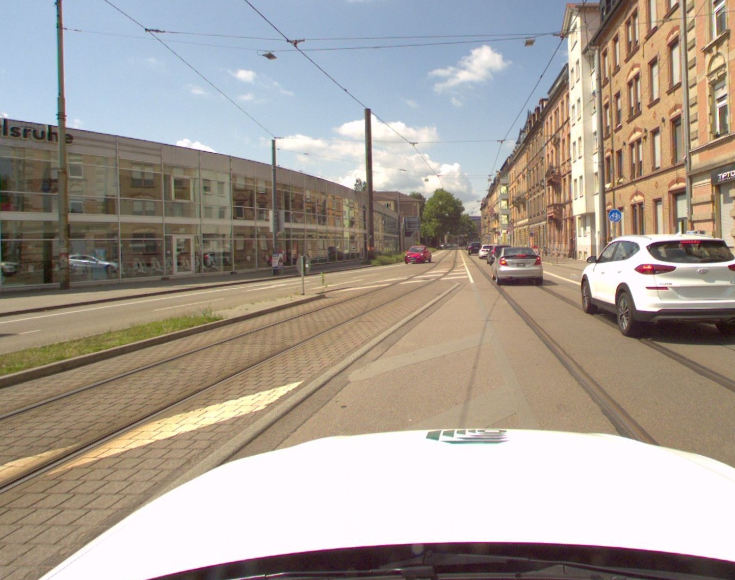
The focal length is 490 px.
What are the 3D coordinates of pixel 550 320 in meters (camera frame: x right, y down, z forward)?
(3.67, 0.61, 9.42)

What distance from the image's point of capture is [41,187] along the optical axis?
26712 millimetres

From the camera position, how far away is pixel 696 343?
263 inches

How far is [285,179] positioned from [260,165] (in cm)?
284

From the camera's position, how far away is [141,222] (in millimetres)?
27377

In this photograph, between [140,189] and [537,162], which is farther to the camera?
[537,162]

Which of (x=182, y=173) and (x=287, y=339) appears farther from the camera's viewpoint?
(x=182, y=173)

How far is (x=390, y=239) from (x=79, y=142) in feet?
177

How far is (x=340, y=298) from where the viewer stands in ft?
50.5

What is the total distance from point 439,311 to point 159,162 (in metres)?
21.7

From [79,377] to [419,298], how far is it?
8.71 m

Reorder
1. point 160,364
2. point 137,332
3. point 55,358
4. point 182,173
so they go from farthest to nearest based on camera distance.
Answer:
point 182,173 > point 137,332 > point 55,358 > point 160,364

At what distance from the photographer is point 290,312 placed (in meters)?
12.6

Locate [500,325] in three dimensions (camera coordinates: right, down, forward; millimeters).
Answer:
(2567, 667, 9135)

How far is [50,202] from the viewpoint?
87.6ft

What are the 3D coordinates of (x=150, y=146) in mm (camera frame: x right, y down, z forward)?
(-10819, -7391, 27490)

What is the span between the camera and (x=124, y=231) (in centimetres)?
2813

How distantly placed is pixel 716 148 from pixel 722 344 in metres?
13.1

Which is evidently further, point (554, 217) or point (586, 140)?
point (554, 217)

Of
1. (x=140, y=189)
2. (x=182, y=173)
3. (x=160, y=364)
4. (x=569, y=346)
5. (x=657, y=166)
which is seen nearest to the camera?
(x=569, y=346)

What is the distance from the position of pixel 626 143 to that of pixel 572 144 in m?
10.5

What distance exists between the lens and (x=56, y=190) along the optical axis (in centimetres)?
2656

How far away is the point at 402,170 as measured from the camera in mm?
28553
